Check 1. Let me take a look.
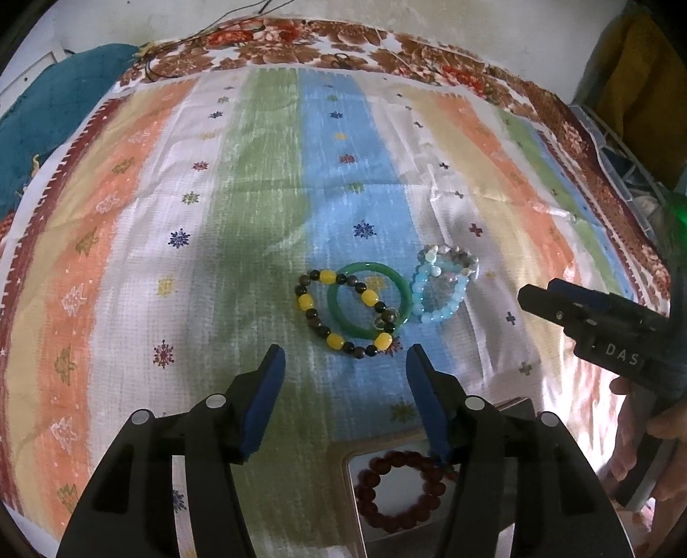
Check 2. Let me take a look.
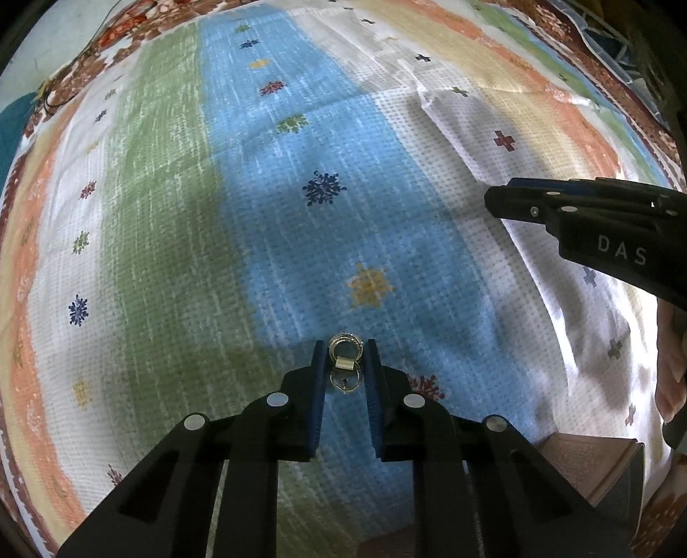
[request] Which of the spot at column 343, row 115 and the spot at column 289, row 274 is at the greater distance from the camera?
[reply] The spot at column 343, row 115
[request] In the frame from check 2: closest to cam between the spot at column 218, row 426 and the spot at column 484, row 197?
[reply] The spot at column 218, row 426
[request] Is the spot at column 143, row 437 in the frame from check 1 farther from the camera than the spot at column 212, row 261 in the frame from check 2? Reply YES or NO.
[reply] NO
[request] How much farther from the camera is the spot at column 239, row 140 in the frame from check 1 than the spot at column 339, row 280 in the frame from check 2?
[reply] 181 mm
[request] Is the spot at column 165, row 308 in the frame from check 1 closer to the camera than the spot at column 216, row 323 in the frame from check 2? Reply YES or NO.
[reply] NO
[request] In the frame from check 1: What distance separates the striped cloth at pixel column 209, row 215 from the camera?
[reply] 251 mm
